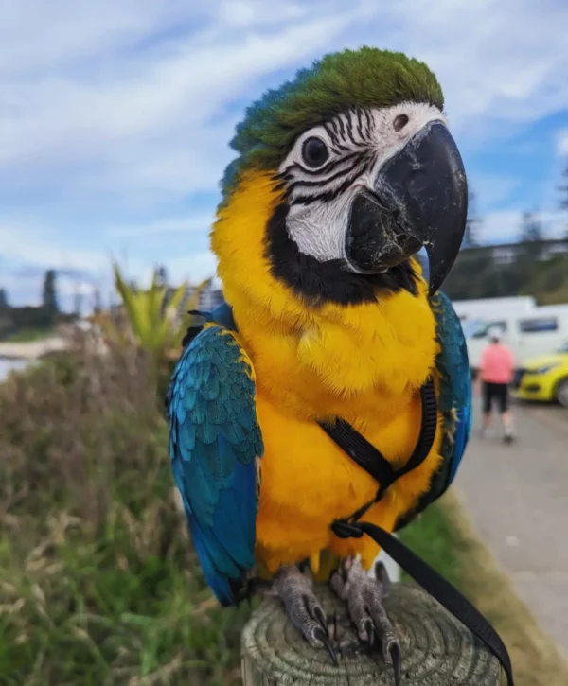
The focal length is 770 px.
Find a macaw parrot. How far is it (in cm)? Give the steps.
Pixel: (328, 341)
Endpoints: (294, 624), (365, 47)
Span in pixels = √((365 - 294)² + (624 - 47)²) = 581 px
Actual span ≈ 33.0 cm
Depth = focal length · actual span / span in pixels = 770 · 33.0 / 581 = 43.7 cm
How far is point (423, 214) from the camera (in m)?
0.397
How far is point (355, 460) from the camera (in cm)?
44.1
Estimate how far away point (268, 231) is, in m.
0.431
